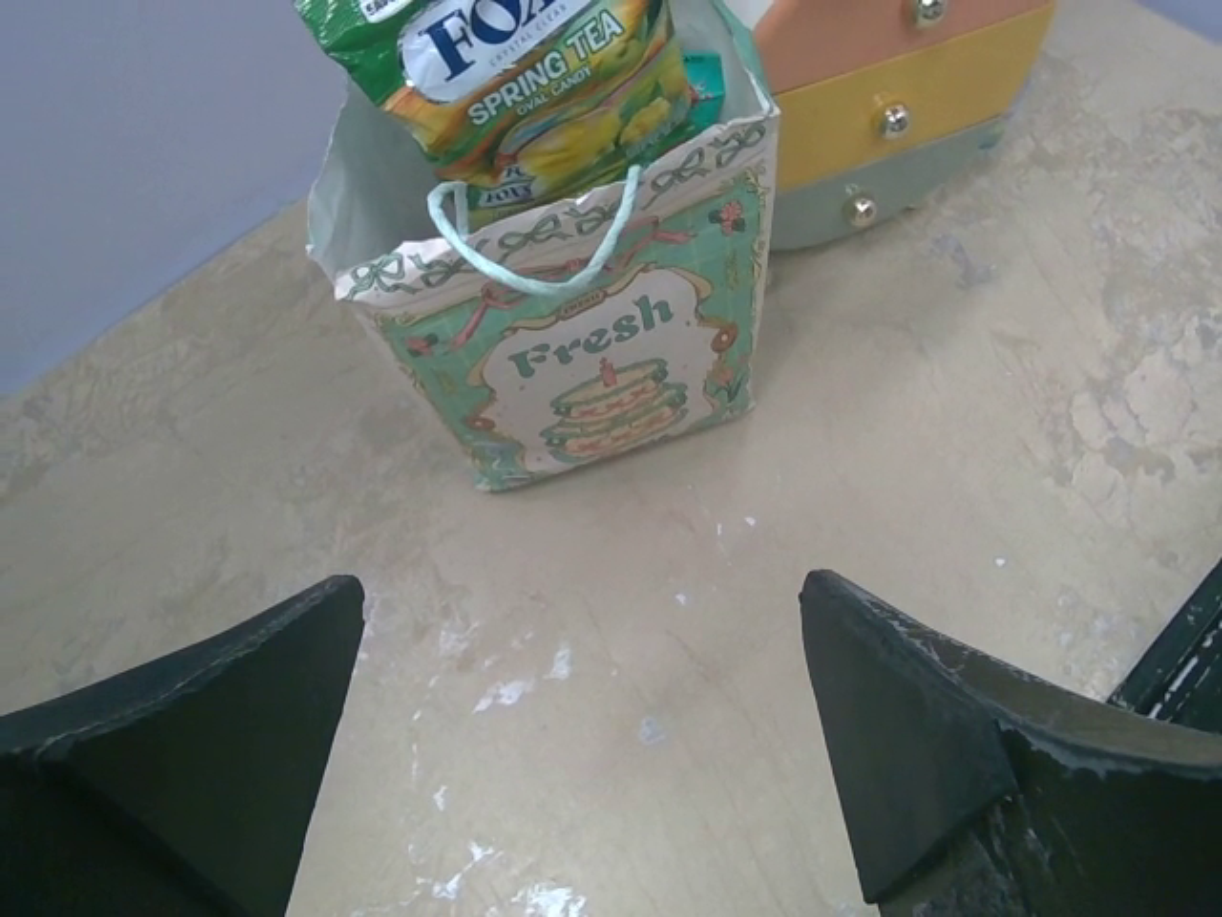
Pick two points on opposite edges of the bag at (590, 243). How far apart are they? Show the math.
Physical size ≈ 19.7 cm
Edges: (354, 311), (771, 193)
Size in pixels = √((771 - 354)² + (311 - 193)²) = 433 px
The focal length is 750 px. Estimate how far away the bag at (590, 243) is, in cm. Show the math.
Distance from the camera = focal length × physical size / size in pixels = 750 × 19.7 / 433 = 34.1 cm
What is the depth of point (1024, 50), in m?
0.47
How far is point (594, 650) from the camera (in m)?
0.48
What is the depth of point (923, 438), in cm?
52.3
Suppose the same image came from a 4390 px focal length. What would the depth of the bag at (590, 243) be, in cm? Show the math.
Distance from the camera = focal length × physical size / size in pixels = 4390 × 19.7 / 433 = 199.7 cm
